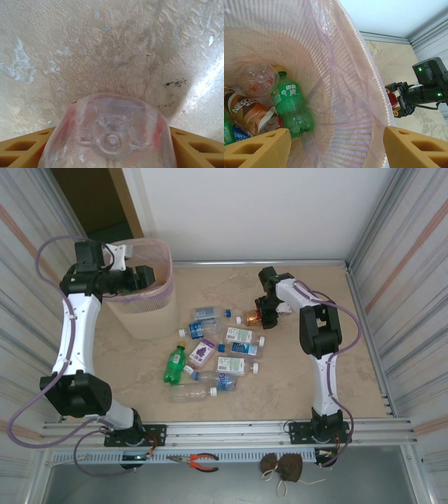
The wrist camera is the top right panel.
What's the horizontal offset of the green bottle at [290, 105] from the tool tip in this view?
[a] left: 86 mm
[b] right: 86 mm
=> a
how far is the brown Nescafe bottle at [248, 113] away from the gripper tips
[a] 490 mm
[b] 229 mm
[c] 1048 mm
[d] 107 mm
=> b
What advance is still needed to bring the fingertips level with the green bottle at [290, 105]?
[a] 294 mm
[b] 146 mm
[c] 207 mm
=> b
